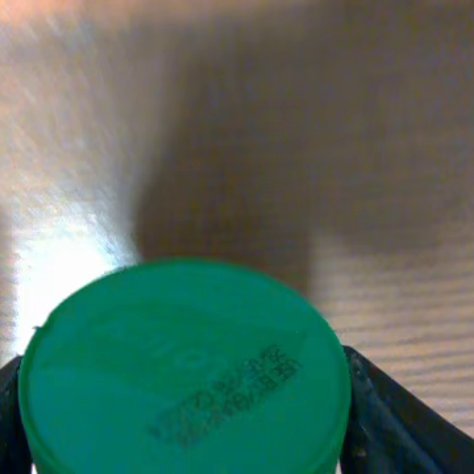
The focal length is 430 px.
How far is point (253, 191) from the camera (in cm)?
13.9
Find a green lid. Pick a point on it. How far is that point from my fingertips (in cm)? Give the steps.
Where the fingertips would meet: pixel (175, 392), depth ~ 9.5 cm
Green lid: pixel (184, 379), depth ~ 7.5 cm
Forward = object depth - fingertip depth = 7.5 - 9.5 = -2.0 cm
Right of the fingertips ~ 0.2 cm
Down from the fingertips ~ -0.9 cm
Distance = sqrt(forward**2 + right**2 + down**2) = sqrt((-2.0)**2 + 0.2**2 + (-0.9)**2) = 2.2 cm
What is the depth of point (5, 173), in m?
0.144
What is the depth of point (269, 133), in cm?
13.6
